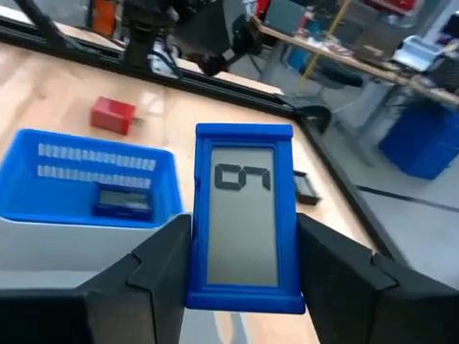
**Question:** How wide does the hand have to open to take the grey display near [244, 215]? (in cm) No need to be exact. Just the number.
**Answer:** 2

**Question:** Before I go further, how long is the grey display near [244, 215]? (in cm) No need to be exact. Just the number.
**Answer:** 4

